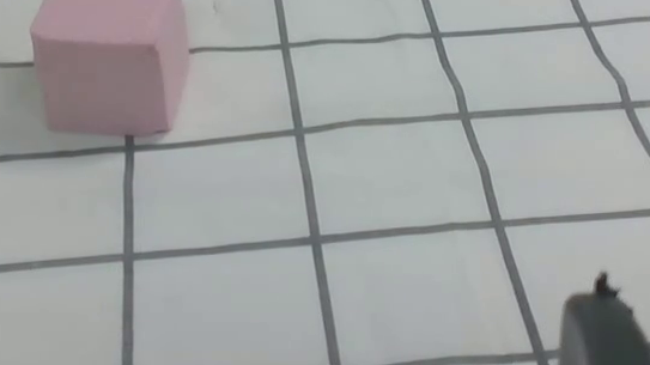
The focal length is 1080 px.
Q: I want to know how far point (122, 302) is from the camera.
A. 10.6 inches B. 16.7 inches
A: A
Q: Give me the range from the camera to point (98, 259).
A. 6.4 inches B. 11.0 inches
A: B
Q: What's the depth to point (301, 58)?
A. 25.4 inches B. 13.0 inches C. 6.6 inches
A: B
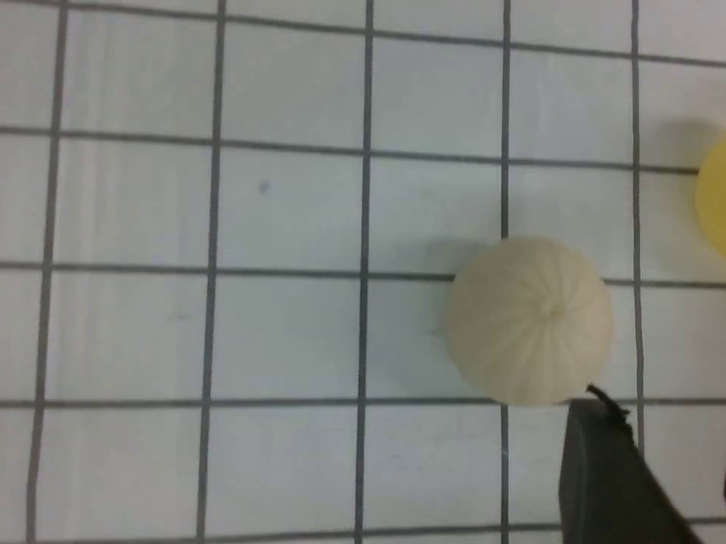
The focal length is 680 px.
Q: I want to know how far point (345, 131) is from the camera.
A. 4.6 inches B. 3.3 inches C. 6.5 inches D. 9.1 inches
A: D
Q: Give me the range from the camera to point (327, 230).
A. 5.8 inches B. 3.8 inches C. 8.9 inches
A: C
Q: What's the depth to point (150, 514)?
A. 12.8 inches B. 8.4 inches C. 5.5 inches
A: B
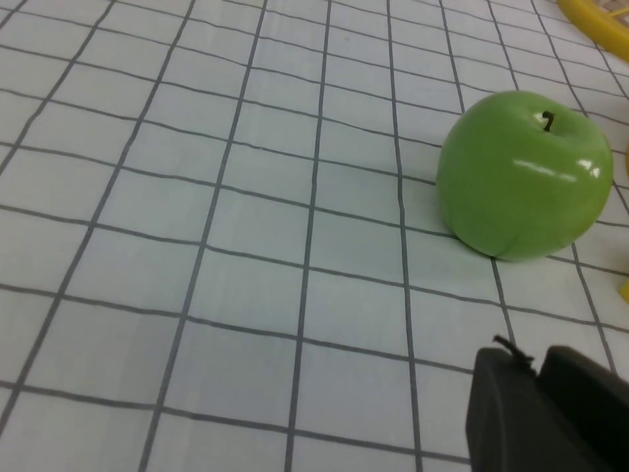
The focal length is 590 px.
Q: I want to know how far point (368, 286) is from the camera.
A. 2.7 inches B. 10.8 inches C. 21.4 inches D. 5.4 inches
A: B
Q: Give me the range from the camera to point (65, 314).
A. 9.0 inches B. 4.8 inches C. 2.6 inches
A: A
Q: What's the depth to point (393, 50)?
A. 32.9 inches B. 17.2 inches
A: B
